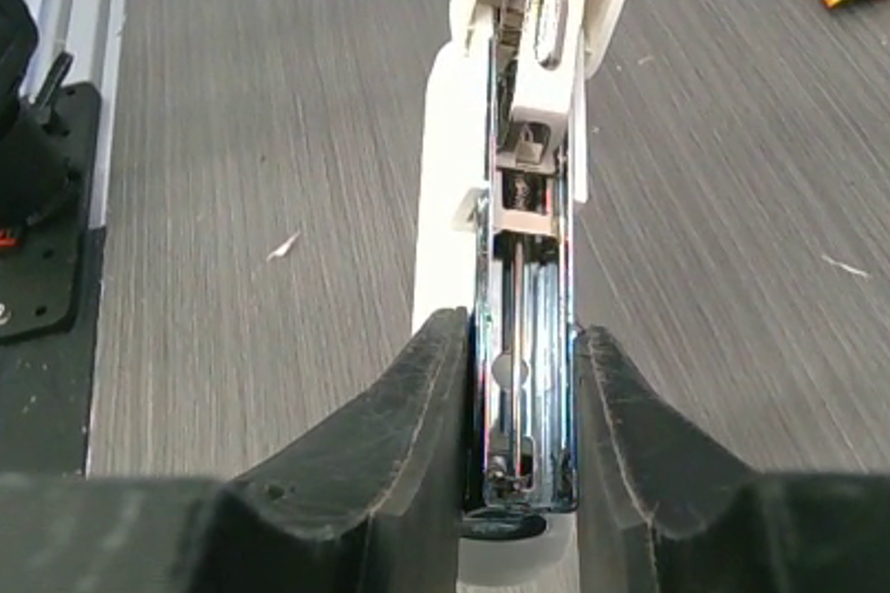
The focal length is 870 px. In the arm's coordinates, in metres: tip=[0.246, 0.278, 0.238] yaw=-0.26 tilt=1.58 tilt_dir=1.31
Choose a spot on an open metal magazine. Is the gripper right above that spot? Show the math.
Open metal magazine: at (529, 344)
Spot straight below the gripper: (520, 336)
Error right in the picture ~ 0.002 m
Error up in the picture ~ -0.008 m
Picture right, in the arm's axes = (cos(yaw), sin(yaw)) = (cos(-0.26), sin(-0.26)) = (0.966, -0.257)
Picture up, in the arm's axes = (-sin(yaw), cos(yaw)) = (0.257, 0.966)
Move = error right * picture right + error up * picture up = 0.002 * (0.966, -0.257) + (-0.008) * (0.257, 0.966) = (0.000, -0.008) m
New position = tip + move = (0.246, 0.278) + (0.000, -0.008) = (0.246, 0.270) m
Distance to move = sqrt(0.000**2 + (-0.008)**2) = 0.008 m
Lined up (within 0.02 m)? 0.008 < 0.02, so yes
